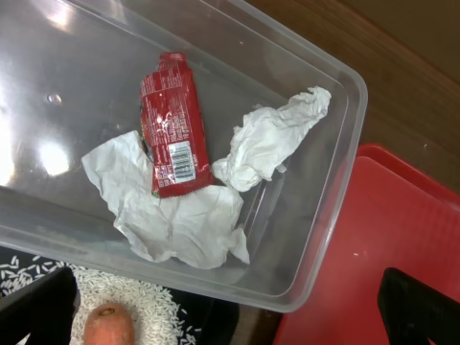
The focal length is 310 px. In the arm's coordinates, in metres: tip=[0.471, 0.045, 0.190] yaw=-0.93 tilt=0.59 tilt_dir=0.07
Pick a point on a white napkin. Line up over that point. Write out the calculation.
White napkin: pixel (179, 226)
Spot straight below the gripper: (159, 222)
Gap right in the image ≈ 0.018 m
Gap up in the image ≈ -0.006 m
Image right, in the arm's axes = (cos(yaw), sin(yaw)) = (cos(-0.93), sin(-0.93)) = (0.598, -0.802)
Image up, in the arm's axes = (-sin(yaw), cos(yaw)) = (0.802, 0.598)
Move = gap right * image right + gap up * image up = 0.018 * (0.598, -0.802) + (-0.006) * (0.802, 0.598) = (0.006, -0.018) m
Target = tip + move = (0.471, 0.045) + (0.006, -0.018) = (0.477, 0.027) m
Distance to move = sqrt(0.006^2 + (-0.018)^2) = 0.019 m
Already lined up (within 0.02 m)? 0.019 < 0.02, so yes
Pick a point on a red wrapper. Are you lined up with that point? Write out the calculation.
Red wrapper: pixel (171, 121)
Spot straight below the gripper: (159, 222)
Gap right in the image ≈ 0.008 m
Gap up in the image ≈ 0.080 m
Image right, in the arm's axes = (cos(yaw), sin(yaw)) = (cos(-0.93), sin(-0.93)) = (0.598, -0.802)
Image up, in the arm's axes = (-sin(yaw), cos(yaw)) = (0.802, 0.598)
Move = gap right * image right + gap up * image up = 0.008 * (0.598, -0.802) + 0.080 * (0.802, 0.598) = (0.069, 0.041) m
Target = tip + move = (0.471, 0.045) + (0.069, 0.041) = (0.540, 0.086) m
Distance to move = sqrt(0.069^2 + 0.041^2) = 0.080 m
Lined up (within 0.02 m)? 0.080 >= 0.02, so no
